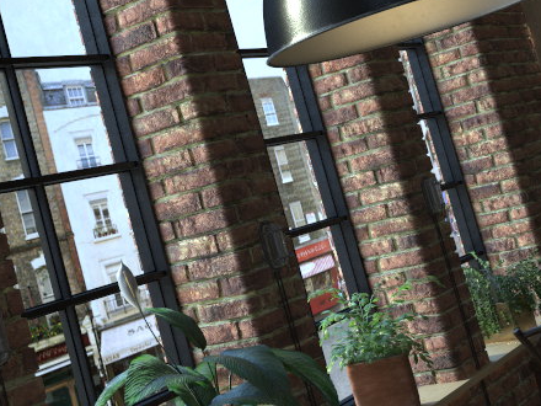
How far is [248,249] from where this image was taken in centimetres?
324

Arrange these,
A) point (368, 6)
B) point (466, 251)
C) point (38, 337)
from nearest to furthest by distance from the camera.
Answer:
point (368, 6), point (38, 337), point (466, 251)

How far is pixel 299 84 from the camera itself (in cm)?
435

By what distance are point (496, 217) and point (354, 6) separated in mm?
3696

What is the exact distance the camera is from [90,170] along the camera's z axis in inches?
122

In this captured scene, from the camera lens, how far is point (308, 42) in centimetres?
219

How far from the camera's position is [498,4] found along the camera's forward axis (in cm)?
218

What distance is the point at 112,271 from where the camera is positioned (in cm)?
314

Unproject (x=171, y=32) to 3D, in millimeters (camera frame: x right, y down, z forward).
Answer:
(-289, -504, 3196)

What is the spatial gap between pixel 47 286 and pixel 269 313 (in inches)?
27.4

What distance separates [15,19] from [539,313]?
3164 millimetres

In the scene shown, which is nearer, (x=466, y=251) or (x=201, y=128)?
(x=201, y=128)

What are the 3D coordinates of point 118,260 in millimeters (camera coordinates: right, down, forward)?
(-441, 169, 3170)

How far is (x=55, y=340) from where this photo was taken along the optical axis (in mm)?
2874

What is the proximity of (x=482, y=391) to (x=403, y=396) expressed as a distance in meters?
0.67

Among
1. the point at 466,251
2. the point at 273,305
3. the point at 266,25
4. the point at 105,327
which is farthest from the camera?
the point at 466,251

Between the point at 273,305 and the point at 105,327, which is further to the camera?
the point at 273,305

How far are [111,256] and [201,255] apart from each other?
270 millimetres

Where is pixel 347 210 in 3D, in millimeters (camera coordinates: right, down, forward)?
(289, 29, 4338)

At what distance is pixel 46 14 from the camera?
10.3ft

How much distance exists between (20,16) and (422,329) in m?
2.03

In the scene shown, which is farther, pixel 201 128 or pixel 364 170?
pixel 364 170

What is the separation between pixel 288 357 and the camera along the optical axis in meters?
3.02
